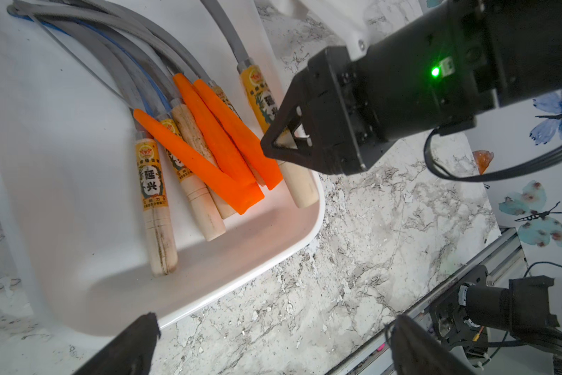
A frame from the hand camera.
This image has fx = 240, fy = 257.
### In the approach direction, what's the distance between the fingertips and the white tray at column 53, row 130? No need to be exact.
161 millimeters

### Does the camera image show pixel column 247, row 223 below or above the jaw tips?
above

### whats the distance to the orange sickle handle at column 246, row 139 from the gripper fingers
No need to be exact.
208 millimeters

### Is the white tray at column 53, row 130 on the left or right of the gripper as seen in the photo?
left

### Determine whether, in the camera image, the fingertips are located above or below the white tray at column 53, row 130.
below

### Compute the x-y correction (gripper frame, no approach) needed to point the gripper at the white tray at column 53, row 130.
left by 204 millimeters and up by 34 millimeters

